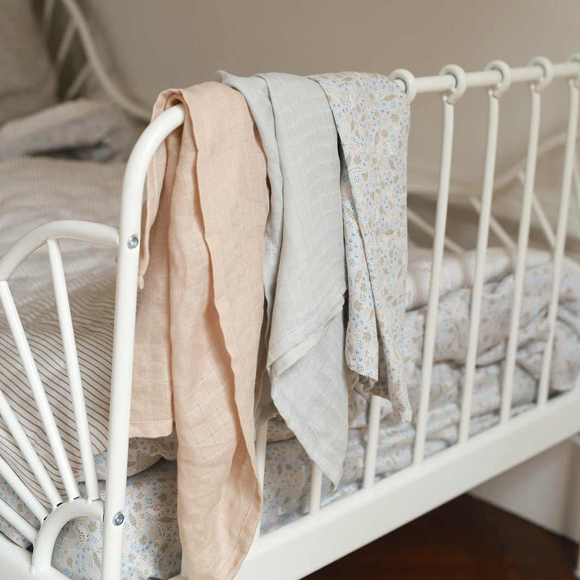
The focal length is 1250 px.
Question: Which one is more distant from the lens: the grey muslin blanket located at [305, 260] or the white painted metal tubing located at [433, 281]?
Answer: The white painted metal tubing.

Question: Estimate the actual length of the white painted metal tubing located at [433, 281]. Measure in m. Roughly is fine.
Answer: Approx. 0.40m.

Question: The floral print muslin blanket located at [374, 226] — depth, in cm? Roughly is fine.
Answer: Approx. 120cm.

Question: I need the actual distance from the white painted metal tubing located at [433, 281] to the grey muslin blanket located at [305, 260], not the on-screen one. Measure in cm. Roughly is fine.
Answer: Approx. 28cm.

